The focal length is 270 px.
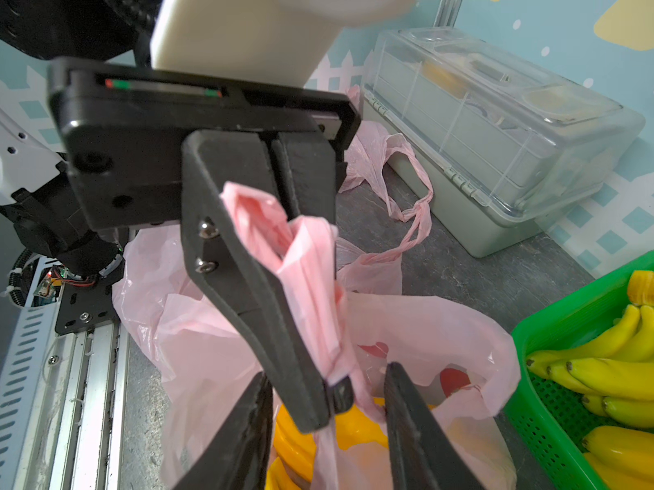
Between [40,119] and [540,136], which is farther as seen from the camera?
[40,119]

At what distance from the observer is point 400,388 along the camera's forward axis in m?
0.083

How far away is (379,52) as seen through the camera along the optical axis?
539mm

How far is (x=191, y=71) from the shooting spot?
89 mm

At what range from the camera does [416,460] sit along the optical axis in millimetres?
69

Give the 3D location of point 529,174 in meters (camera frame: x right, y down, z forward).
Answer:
(0.257, -0.085, 0.349)

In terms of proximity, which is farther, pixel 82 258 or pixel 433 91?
pixel 433 91

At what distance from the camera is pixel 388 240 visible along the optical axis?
0.484m

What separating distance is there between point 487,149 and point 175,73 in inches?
16.25

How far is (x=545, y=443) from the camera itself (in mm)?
274

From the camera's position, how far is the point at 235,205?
77 mm

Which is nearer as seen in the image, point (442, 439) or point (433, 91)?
point (442, 439)

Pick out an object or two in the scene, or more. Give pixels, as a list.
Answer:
- yellow banana [359, 428]

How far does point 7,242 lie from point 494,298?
0.751m

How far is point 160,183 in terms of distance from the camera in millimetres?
89

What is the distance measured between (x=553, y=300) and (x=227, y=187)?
1.764ft

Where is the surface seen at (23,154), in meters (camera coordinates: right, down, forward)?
(-0.297, -0.083, 0.263)

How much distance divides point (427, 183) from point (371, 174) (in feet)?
0.349
